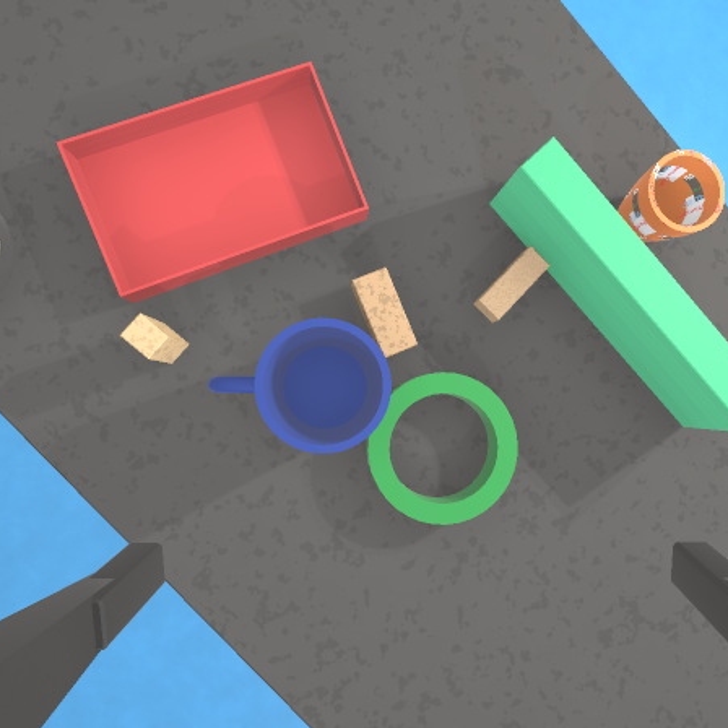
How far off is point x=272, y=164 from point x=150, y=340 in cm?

15.3

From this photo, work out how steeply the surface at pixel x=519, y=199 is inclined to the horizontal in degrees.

90

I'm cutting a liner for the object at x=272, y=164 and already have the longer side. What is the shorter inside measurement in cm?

10.0

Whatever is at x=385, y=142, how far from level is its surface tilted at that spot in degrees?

0

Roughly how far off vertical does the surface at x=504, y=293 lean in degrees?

90

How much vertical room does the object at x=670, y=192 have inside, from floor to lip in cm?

5.4

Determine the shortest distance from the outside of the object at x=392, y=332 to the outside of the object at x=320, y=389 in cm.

0.9

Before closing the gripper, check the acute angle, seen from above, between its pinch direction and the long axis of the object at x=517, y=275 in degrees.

46

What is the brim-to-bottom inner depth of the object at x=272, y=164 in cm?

2.2

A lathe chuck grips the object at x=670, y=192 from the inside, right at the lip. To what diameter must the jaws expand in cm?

4.7

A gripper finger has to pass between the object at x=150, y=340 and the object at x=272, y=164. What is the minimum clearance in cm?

2.0

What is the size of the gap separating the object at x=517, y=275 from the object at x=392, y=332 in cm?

5.3

